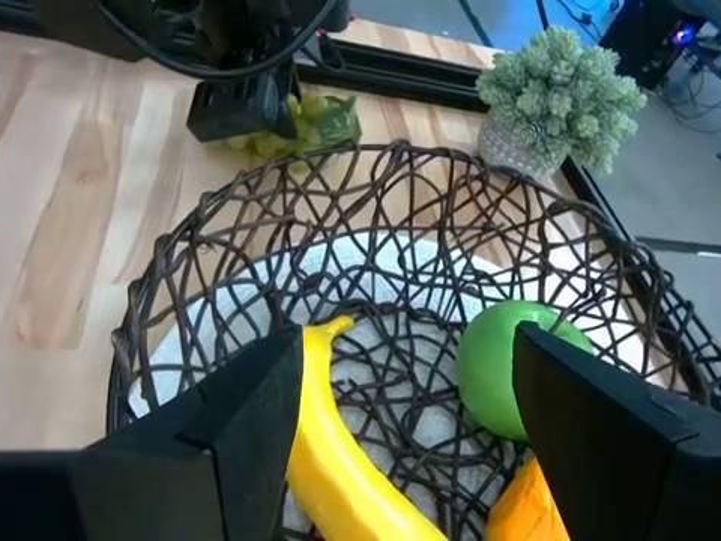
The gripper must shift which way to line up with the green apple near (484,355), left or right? right
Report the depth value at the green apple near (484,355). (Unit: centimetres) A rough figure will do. 28 cm
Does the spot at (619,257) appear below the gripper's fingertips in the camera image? no
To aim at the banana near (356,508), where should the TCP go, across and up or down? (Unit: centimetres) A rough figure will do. 2 cm to the left and 12 cm down
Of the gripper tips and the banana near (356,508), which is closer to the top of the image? the gripper tips
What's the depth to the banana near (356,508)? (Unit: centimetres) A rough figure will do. 22 cm
